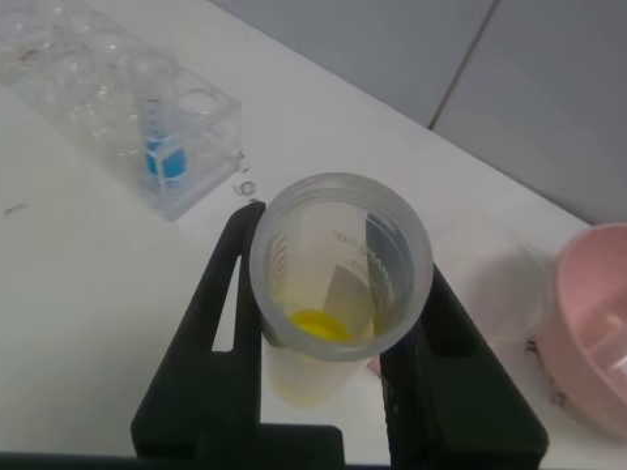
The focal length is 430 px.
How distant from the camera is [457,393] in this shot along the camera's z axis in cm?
7.2

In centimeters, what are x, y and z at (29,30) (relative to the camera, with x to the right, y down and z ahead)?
(-30.8, -22.2, 43.5)

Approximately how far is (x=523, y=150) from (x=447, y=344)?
374 mm

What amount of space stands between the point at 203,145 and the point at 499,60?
26.0cm

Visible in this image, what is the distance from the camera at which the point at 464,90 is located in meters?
0.401

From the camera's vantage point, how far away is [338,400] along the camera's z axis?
0.281 meters

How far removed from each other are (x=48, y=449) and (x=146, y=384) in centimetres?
6.4

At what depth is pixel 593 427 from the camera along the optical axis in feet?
0.991

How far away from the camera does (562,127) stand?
0.372 m

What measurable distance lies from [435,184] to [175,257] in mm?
245

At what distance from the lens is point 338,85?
1.531 ft

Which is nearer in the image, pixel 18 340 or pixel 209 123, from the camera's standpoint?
pixel 18 340

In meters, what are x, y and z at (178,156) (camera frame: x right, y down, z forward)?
(-0.101, -0.059, 0.308)

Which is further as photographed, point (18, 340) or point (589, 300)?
point (589, 300)

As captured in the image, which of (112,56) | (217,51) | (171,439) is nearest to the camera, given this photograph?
(171,439)

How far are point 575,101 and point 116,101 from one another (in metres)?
0.392

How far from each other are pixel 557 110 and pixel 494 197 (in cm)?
8.8

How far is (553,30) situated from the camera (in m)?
0.331

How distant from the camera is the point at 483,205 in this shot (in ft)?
1.319

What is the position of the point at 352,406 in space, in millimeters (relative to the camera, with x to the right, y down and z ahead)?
(25, 113, 280)

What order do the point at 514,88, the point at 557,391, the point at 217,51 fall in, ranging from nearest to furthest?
the point at 557,391 < the point at 514,88 < the point at 217,51

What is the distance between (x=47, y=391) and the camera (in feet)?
0.822

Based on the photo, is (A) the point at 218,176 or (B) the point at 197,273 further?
(A) the point at 218,176
